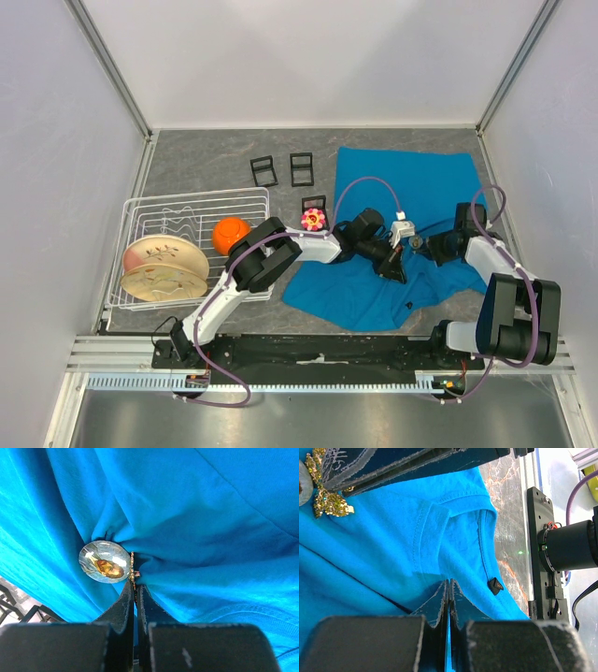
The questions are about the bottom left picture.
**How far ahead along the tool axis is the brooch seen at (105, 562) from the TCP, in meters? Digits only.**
0.008

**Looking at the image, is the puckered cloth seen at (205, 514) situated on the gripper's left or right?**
right

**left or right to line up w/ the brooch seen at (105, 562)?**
left

